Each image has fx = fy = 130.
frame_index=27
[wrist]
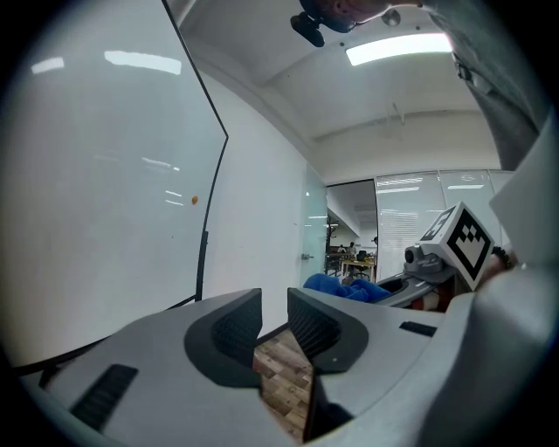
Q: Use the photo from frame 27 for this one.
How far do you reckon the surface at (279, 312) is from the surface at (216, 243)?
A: 1.15 meters
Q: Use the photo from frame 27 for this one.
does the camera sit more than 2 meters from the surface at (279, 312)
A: no
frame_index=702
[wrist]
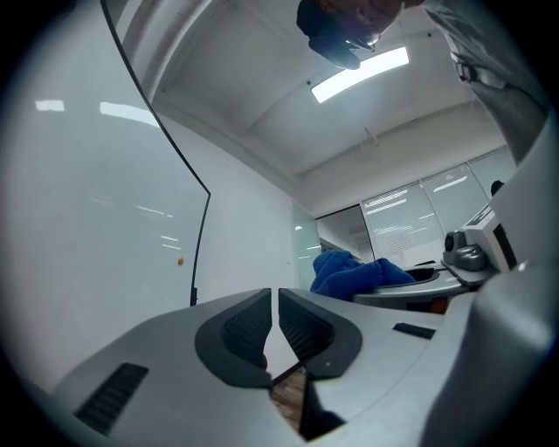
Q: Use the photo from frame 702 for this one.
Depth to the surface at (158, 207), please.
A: 0.41 meters
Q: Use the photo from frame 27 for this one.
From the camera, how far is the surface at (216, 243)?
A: 0.90 meters
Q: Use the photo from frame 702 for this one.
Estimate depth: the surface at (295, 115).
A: 1.73 meters
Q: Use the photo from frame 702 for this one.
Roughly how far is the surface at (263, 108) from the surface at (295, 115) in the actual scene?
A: 0.52 meters
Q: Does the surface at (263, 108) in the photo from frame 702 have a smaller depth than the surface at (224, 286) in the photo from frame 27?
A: no
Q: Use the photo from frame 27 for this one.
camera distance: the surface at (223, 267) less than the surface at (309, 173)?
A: yes
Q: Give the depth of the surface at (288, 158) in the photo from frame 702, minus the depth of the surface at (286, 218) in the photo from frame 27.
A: 1.03 meters
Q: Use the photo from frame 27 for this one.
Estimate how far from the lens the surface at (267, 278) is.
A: 1.29 meters
